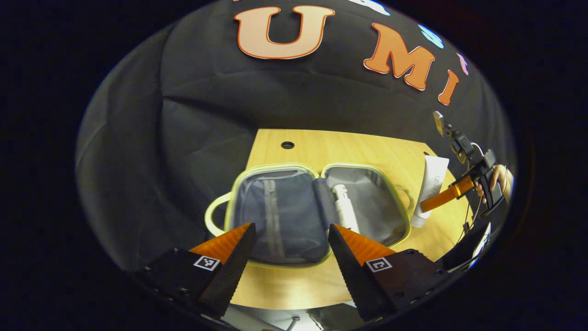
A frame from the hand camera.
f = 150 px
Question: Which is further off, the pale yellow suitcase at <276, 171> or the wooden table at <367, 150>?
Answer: The wooden table

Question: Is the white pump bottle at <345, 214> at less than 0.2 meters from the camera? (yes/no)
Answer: No

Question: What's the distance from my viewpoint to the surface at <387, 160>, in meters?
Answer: About 0.588 meters

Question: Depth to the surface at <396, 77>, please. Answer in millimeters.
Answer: About 377 millimeters

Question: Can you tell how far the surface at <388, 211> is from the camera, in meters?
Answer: About 0.342 meters

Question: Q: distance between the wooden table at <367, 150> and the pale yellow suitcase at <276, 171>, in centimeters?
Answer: About 47.4 centimeters

